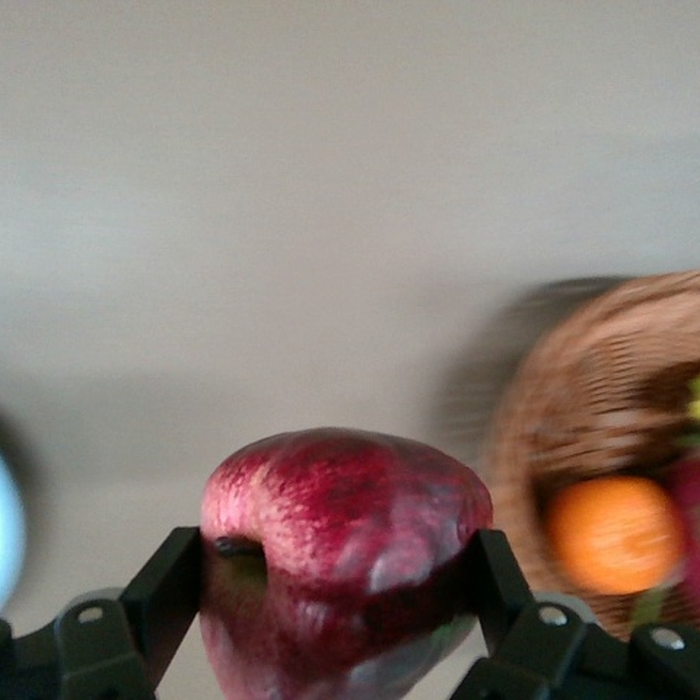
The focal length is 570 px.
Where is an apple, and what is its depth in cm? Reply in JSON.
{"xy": [337, 531], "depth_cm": 12.3}
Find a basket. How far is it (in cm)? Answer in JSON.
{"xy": [594, 404], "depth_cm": 36.6}
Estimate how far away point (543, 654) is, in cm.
9.8
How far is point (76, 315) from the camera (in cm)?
35.5
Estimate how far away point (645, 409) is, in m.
0.37
